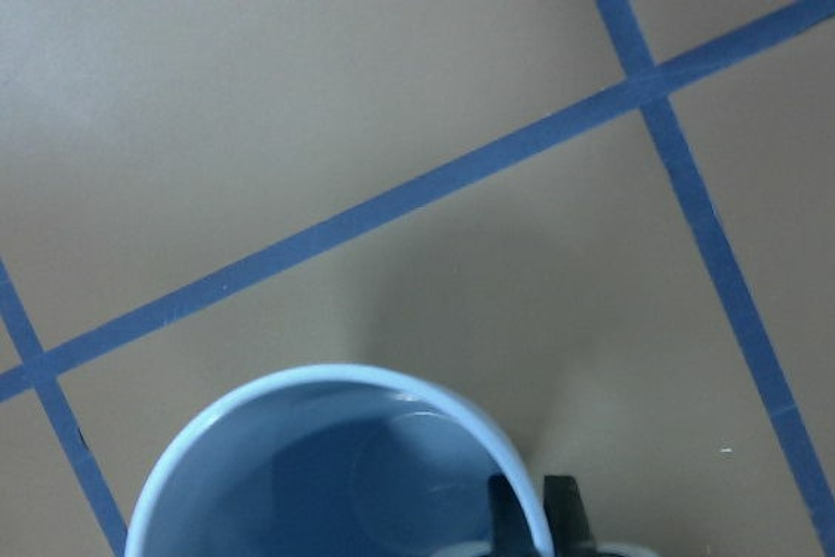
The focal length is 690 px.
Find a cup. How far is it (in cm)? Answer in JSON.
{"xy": [317, 474], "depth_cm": 20.3}
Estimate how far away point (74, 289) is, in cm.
24.5
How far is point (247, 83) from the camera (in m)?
0.231
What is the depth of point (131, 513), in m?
0.254
